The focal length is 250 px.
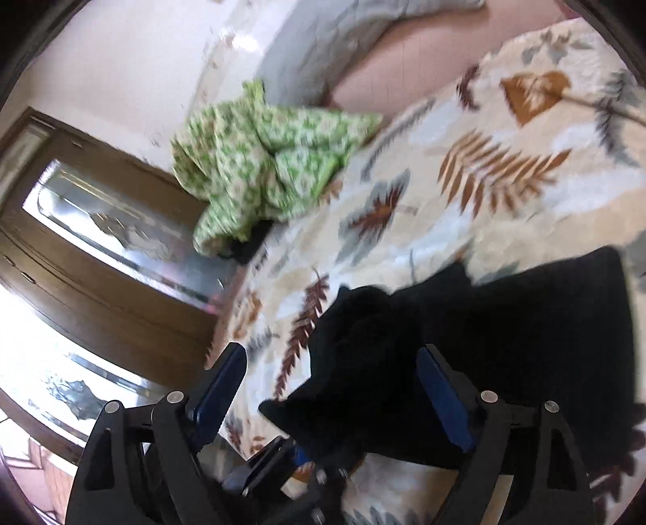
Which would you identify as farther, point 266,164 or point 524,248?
point 266,164

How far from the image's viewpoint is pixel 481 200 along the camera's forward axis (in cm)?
20.4

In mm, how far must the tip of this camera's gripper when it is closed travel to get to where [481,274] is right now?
142

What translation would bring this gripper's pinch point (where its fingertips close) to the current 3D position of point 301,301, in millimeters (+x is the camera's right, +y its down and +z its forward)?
(-45, 1, 262)

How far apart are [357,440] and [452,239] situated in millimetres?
193

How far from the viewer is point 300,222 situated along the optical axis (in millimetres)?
561

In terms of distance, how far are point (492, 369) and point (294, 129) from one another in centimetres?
56.6

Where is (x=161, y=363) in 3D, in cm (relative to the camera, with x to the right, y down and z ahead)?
(-74.4, 38.0, 87.5)

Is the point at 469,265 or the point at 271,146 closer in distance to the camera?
the point at 469,265

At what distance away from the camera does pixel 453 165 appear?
253 mm

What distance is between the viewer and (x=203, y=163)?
54.9 centimetres

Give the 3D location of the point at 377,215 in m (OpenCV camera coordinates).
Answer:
(0.068, -0.089, 0.340)

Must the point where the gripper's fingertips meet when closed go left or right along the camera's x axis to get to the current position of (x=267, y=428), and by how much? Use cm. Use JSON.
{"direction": "left", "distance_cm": 9.3}

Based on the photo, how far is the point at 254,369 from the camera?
1.359 feet

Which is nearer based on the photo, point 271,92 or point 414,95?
point 414,95

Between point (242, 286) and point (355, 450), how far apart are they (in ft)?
2.227

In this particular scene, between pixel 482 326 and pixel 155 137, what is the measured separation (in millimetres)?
1523

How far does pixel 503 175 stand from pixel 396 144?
0.238 metres

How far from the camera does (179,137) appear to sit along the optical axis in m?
0.473

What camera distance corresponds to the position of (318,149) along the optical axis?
1.603 ft

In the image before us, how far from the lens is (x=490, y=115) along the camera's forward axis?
0.725 feet

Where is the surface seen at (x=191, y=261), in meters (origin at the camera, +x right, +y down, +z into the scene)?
(-0.682, -0.084, 1.096)

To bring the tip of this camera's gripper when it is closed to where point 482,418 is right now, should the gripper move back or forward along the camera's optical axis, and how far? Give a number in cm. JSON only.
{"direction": "back", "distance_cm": 7.0}

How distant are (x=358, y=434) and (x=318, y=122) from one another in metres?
0.549

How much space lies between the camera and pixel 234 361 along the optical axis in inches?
3.69

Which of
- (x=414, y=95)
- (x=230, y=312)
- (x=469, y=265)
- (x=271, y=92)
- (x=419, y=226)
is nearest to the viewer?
(x=469, y=265)

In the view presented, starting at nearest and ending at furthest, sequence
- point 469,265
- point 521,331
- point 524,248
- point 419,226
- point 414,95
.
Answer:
point 521,331
point 524,248
point 469,265
point 419,226
point 414,95
